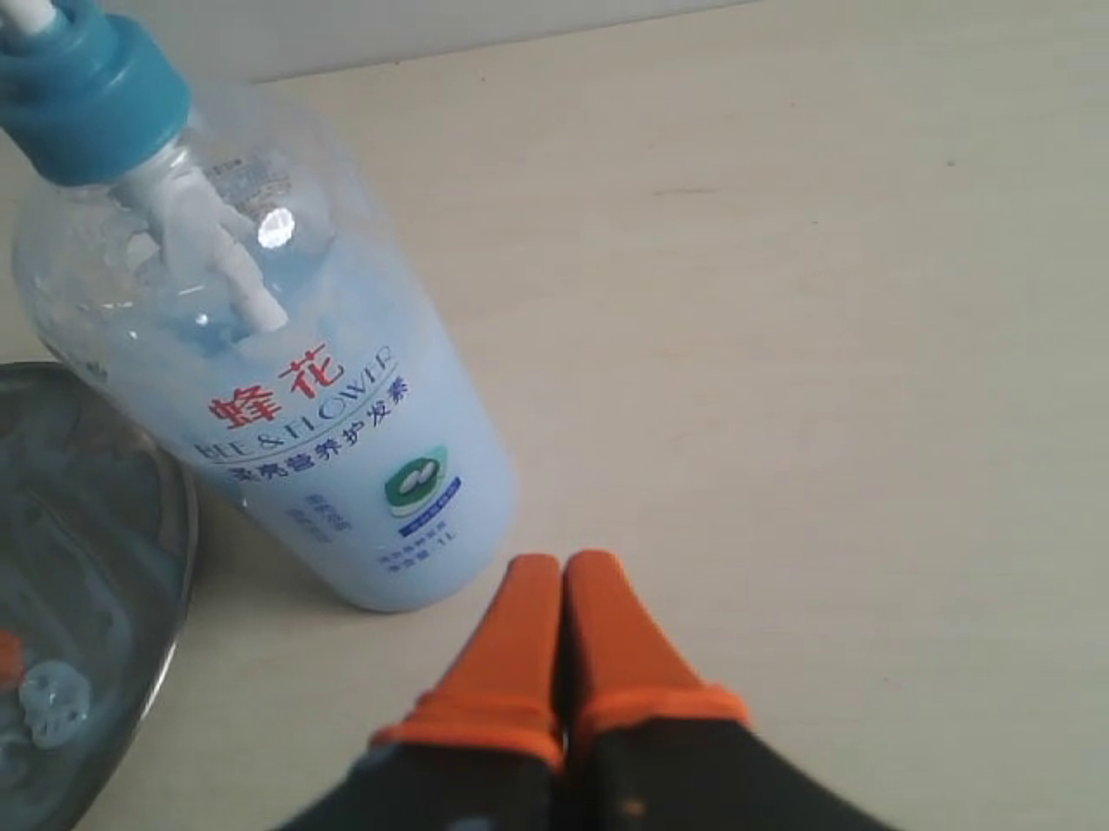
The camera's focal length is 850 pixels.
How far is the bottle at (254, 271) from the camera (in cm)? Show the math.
Real span ≈ 8.3 cm
Endpoints: (131, 418), (348, 159)
Apparent span = √((348 - 131)² + (418 - 159)²) = 338 px
Depth = focal length × real span / apparent span = 850 × 8.3 / 338 = 20.9 cm
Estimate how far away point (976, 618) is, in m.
0.279
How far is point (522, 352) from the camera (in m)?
0.379
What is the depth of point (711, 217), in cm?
40.0
